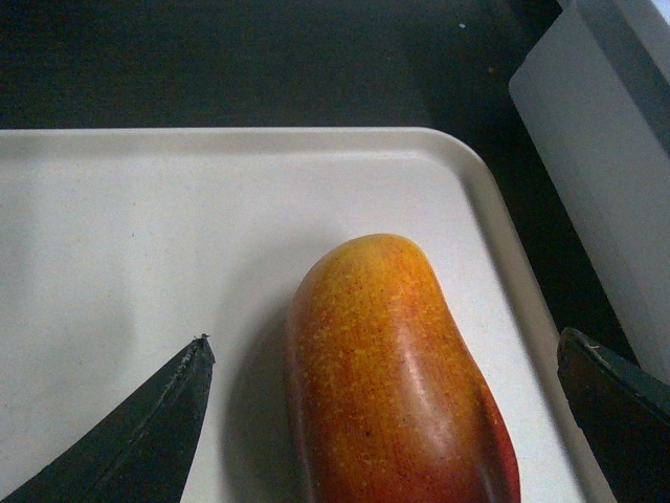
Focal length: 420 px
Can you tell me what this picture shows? A smooth orange, yellow and red fruit that looks like a mango lies on a pale tray, with dark gripper fingers on either side of it.
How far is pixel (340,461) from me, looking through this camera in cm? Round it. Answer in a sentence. Its depth is about 10 cm.
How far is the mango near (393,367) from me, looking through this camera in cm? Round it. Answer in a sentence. I'd estimate 10 cm.
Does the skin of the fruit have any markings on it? Yes, it is dotted with small dark specks.
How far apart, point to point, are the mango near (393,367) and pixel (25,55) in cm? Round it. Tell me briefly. Just about 21 cm.
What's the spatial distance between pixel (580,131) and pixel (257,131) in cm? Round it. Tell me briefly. Around 14 cm, point to point.
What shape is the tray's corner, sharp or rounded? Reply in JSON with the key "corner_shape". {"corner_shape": "rounded"}
